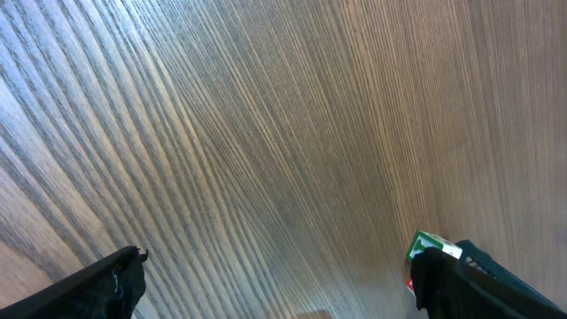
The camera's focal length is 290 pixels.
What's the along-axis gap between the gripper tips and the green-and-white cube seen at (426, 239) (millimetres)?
It's 137 millimetres.

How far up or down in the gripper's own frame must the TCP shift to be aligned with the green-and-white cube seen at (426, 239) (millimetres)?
Move 112 millimetres down.

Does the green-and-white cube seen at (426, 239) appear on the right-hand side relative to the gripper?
yes

